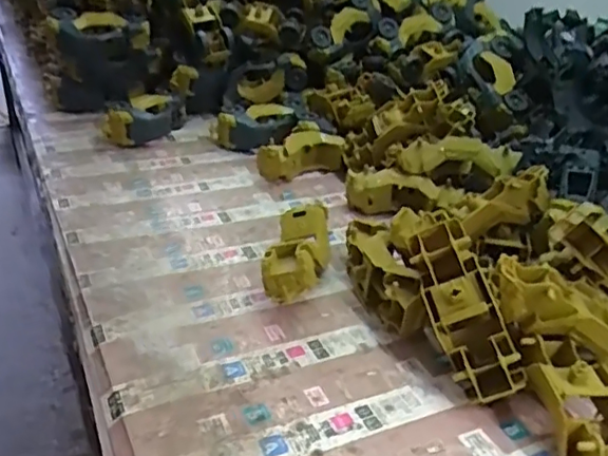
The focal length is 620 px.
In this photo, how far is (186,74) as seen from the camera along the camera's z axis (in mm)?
1090

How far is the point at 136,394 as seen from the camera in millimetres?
528

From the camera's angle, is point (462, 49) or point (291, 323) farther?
point (462, 49)

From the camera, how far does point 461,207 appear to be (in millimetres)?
722

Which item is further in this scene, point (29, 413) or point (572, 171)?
point (29, 413)

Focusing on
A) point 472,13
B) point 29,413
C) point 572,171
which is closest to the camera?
point 572,171

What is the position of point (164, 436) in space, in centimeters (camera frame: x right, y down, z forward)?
(-11.1, 16.5, 49.0)

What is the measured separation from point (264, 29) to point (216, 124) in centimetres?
27.7

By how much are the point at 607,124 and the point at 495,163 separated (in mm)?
164

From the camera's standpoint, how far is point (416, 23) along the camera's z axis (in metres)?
1.171

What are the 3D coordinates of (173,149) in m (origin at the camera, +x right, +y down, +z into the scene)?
(-0.221, -0.133, 1.049)

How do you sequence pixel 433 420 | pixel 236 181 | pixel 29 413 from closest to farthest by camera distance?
pixel 433 420 → pixel 236 181 → pixel 29 413

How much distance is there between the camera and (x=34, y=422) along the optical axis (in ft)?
4.703

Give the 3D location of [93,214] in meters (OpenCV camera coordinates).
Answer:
(-0.280, -0.018, 0.822)

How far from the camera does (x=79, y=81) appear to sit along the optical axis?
1120 millimetres

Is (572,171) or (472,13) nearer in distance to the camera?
(572,171)

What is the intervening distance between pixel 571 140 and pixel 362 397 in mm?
468

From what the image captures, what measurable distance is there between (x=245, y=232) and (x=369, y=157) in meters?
0.235

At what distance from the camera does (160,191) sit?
88.9 centimetres

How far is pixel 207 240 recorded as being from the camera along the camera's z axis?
78.0cm

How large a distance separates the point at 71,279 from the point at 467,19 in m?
1.015

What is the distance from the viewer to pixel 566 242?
0.592m

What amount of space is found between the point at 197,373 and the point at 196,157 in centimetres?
52.7
